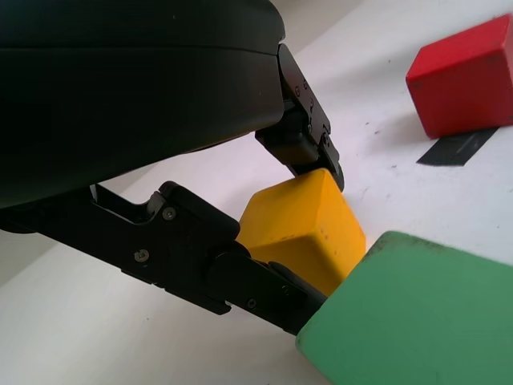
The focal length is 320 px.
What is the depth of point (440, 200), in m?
0.165
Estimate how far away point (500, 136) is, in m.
0.174
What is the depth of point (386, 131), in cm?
23.6
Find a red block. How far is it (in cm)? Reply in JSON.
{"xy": [465, 76], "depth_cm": 16.6}
